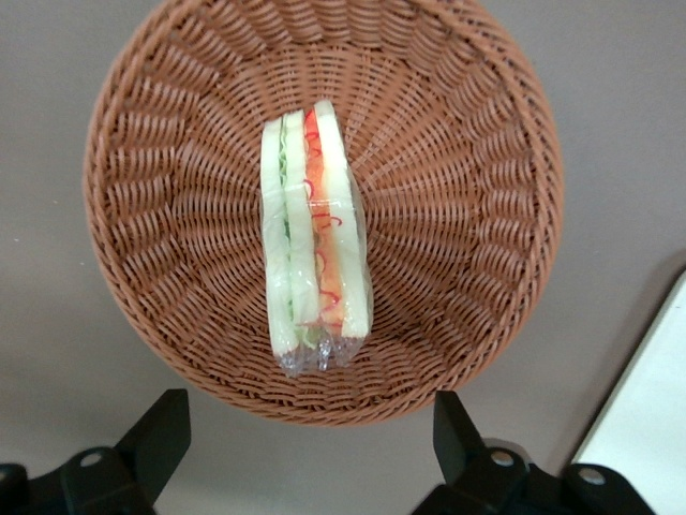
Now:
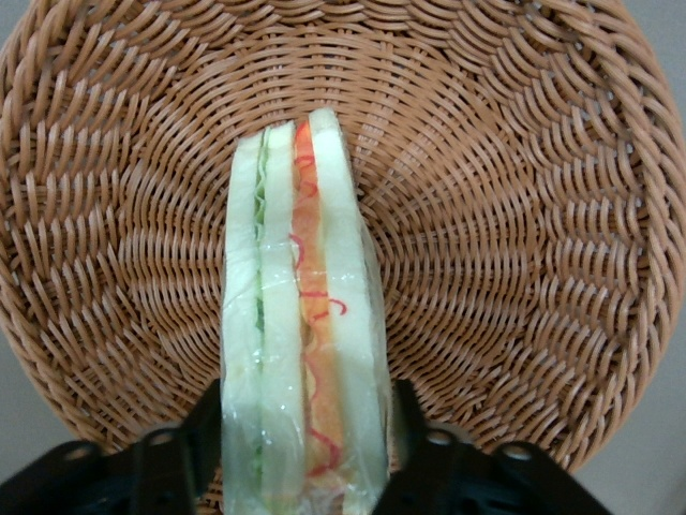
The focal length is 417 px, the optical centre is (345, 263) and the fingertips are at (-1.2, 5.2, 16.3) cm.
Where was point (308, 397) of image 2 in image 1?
[319, 272]
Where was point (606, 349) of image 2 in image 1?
[518, 263]
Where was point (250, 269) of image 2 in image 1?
[279, 201]
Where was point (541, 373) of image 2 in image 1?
[480, 289]
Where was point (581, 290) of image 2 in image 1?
[503, 225]
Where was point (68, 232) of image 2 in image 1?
[141, 191]
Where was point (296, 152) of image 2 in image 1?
[305, 130]
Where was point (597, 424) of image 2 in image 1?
[514, 317]
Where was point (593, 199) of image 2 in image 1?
[506, 160]
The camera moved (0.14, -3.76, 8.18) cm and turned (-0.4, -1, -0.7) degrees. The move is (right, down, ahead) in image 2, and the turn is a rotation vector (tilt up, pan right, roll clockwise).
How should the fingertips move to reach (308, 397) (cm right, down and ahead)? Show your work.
Match in image 1: (319, 272)
Lens distortion: small
Without the rotation = (319, 272) rotated by (0.4, 1, 0.7) degrees = (326, 269)
Shift in y = 269 - 397 = -128 px
Pixels from centre = 269 - 263 = 6 px
Depth = (focal length · move down - pixels from centre · move ahead) / shift = (417 · (-3.76) - 6 · 8.18) / (-128) = (-1567.92 - 49.08) / (-128) = -1617 / (-128) = 12.6 cm
Right of the camera = (x - centre x) · depth / focal length = (308 - 345) · 12.6 / 417 = -1.1 cm
Down from the camera = (y - centre y) · depth / focal length = (397 - 263) · 12.6 / 417 = 4.0 cm
From the fingertips = (right, down, depth) - fingertips = (-1.1, 4.0, 12.6) - (-1.2, 5.2, 16.3) = (0.1, -1.2, -3.7) cm
Between the fingers? maybe
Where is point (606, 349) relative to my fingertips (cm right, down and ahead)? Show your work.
Match in image 1: (518, 263)
Lens distortion: small
Without the rotation = (518, 263) rotated by (0.4, 1, 0.7) degrees = (527, 262)
Shift in y = 262 - 349 = -87 px
Pixels from centre = 262 - 263 = -1 px
Depth = (focal length · move down - pixels from centre · move ahead) / shift = (417 · (-3.76) - (-1) · 8.18) / (-87) = (-1567.92 - (-8.18)) / (-87) = -1559.74 / (-87) = 17.9 cm
Right of the camera = (x - centre x) · depth / focal length = (606 - 345) · 17.9 / 417 = 11.2 cm
Down from the camera = (y - centre y) · depth / focal length = (349 - 263) · 17.9 / 417 = 3.7 cm
From the fingertips = (right, down, depth) - fingertips = (11.2, 3.7, 17.9) - (-1.2, 5.2, 16.3) = (12.4, -1.5, 1.6) cm
Between the fingers? no
